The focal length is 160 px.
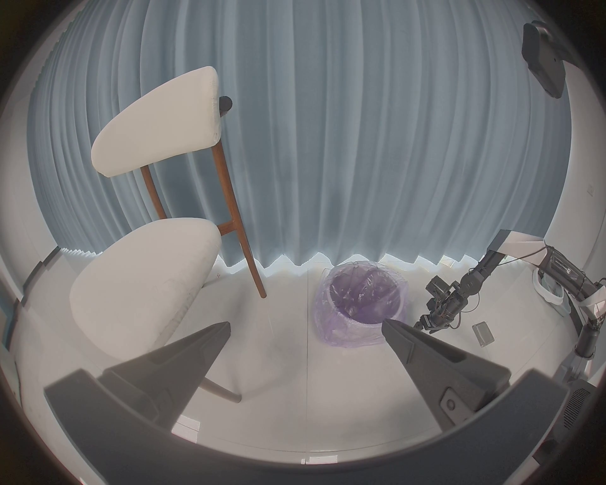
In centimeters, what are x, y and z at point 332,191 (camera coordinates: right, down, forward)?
(12.0, -20.8, 63.8)

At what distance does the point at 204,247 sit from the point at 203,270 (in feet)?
0.175

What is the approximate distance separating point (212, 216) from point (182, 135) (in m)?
0.445

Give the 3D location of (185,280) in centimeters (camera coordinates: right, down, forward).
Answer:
(-18.4, 5.8, 21.9)

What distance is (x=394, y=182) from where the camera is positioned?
22.39 inches

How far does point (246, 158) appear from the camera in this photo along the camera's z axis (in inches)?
19.51

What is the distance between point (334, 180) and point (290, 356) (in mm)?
669

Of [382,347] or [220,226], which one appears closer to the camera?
[220,226]

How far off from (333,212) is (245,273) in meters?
0.536

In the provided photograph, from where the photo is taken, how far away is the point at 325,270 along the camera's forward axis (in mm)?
824

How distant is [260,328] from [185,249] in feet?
1.492

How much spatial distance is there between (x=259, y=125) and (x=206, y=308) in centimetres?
77.1

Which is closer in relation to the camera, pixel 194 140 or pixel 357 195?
pixel 194 140

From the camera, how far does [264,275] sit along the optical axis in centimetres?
81.0

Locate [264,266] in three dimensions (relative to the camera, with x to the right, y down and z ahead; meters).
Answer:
(-0.193, 0.116, 0.797)

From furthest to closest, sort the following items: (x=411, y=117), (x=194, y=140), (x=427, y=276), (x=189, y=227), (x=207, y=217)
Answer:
(x=427, y=276)
(x=207, y=217)
(x=411, y=117)
(x=189, y=227)
(x=194, y=140)

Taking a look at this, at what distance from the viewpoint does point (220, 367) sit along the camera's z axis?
17.74 inches

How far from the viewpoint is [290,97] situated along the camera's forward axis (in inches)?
15.22

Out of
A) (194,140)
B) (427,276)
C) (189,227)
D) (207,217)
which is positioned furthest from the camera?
(427,276)

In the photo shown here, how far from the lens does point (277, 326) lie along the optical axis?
59.5 centimetres

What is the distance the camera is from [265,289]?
742mm

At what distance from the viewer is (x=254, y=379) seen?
431 millimetres

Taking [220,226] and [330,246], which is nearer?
[220,226]
